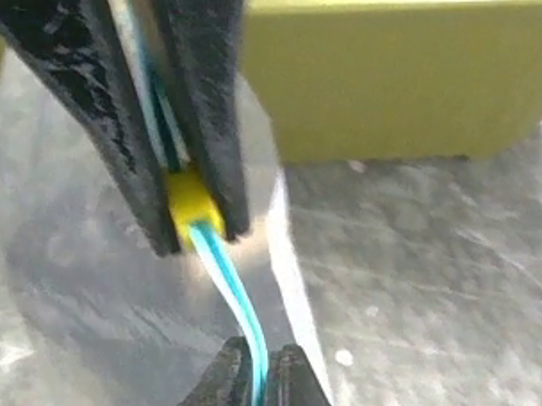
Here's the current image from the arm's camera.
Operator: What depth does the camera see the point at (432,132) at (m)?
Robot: 0.388 m
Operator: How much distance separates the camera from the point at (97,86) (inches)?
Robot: 4.5 in
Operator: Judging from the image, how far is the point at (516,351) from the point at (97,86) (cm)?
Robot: 33.3 cm
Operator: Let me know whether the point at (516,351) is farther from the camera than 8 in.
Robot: yes
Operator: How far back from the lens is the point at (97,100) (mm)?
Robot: 117 mm
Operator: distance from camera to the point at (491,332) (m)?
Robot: 0.399 m
